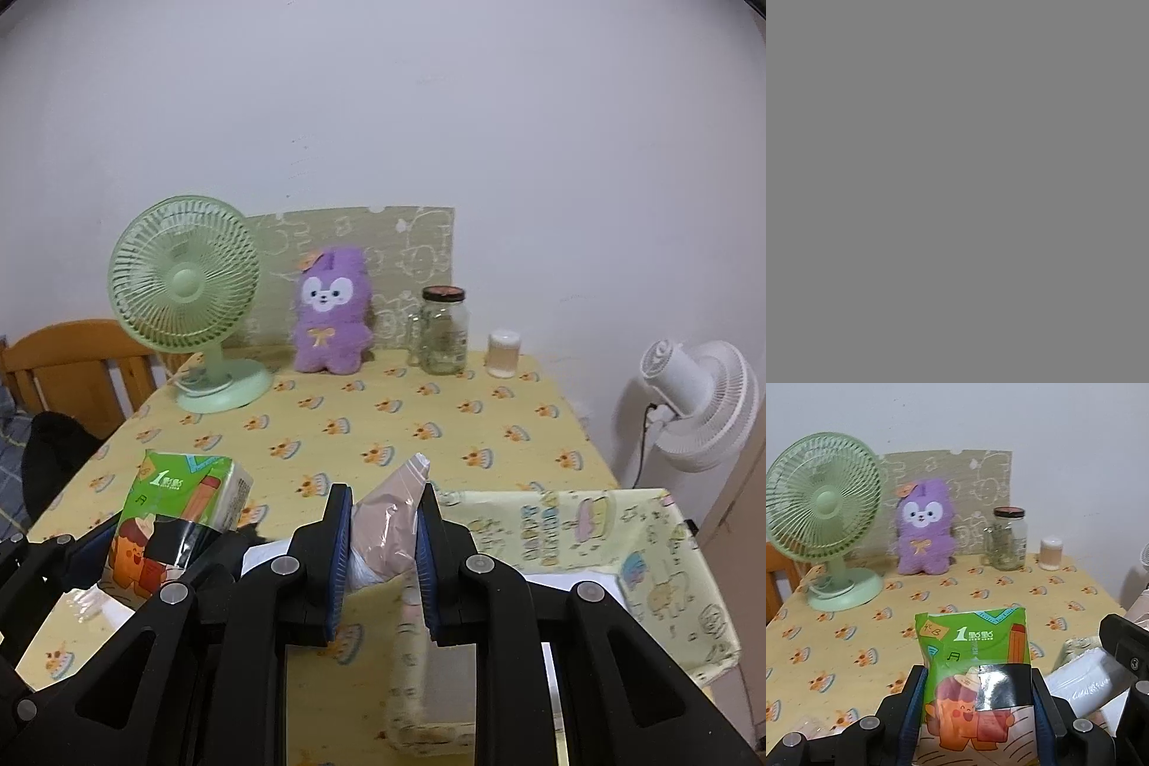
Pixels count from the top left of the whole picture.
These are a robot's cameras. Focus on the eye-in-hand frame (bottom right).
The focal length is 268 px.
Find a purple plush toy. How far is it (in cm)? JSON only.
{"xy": [924, 528], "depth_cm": 56.2}
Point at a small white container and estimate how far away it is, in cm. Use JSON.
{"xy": [1051, 552], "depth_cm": 61.2}
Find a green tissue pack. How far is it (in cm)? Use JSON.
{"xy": [975, 674], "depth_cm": 9.9}
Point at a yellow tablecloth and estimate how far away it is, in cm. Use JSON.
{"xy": [867, 648], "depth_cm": 37.8}
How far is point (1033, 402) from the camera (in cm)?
52.4
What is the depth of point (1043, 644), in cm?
38.8
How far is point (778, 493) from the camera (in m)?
0.296
